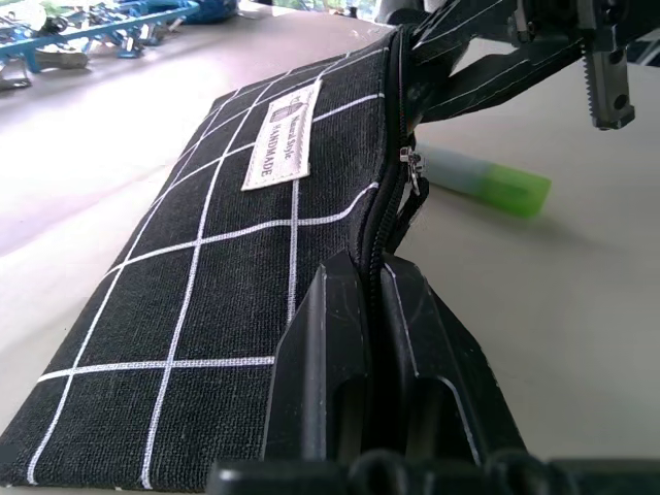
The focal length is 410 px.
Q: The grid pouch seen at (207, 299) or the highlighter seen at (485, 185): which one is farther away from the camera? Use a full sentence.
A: Between the grid pouch seen at (207, 299) and the highlighter seen at (485, 185), the more distant from the lens is the highlighter.
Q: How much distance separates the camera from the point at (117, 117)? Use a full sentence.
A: The camera's distance to the point at (117, 117) comes out to 32.4 cm.
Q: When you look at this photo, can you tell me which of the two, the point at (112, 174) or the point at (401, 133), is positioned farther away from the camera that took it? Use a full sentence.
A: Between the point at (401, 133) and the point at (112, 174), the one that lies farther from the camera is the point at (112, 174).
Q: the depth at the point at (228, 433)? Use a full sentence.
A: The camera depth at the point at (228, 433) is 9.3 cm.
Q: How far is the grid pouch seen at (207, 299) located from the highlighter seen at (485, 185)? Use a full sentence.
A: Measured point to point, the grid pouch seen at (207, 299) and the highlighter seen at (485, 185) are 16.8 cm apart.
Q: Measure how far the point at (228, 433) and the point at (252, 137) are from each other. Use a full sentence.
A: Measured point to point, the point at (228, 433) and the point at (252, 137) are 12.3 cm apart.
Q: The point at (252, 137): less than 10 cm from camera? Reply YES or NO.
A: NO
